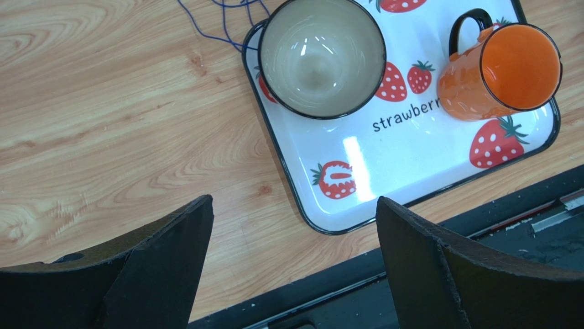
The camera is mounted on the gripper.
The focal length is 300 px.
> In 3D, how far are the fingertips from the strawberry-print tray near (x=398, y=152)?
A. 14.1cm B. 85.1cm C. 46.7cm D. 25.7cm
D
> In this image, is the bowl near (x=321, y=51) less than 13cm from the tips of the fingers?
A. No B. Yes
A
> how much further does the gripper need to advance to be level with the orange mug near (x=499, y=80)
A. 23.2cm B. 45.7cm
A
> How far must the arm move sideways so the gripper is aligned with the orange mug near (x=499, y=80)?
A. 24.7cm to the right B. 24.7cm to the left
A
